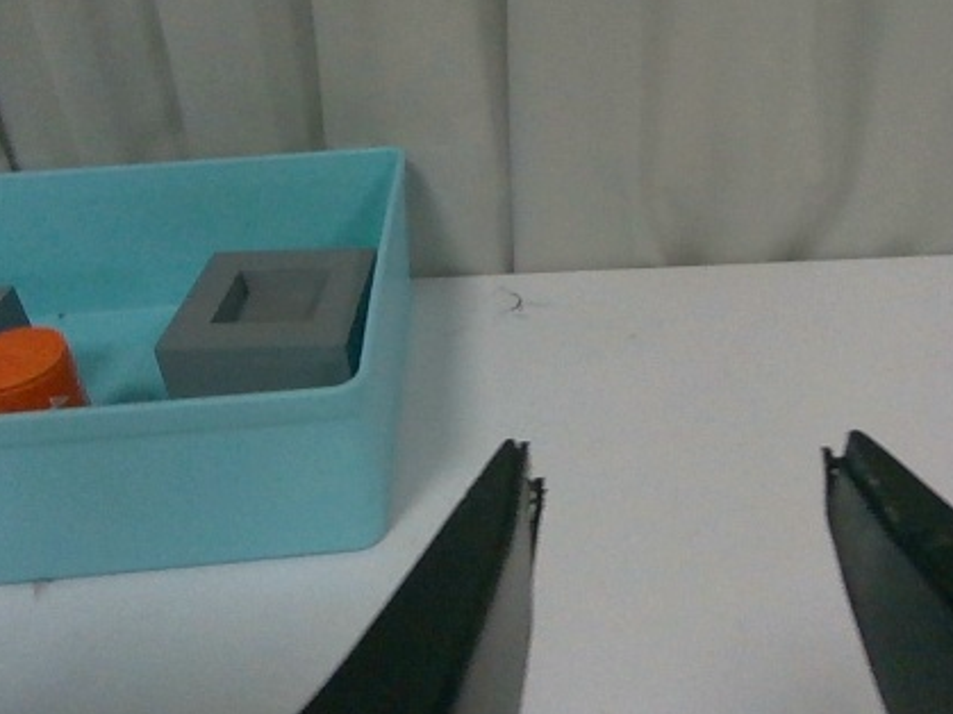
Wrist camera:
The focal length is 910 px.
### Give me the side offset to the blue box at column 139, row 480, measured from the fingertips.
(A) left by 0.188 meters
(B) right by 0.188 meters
(A) left by 0.188 meters

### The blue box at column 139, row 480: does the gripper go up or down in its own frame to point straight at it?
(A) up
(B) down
(B) down

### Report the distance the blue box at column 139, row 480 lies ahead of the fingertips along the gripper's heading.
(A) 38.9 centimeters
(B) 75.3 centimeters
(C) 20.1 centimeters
(C) 20.1 centimeters

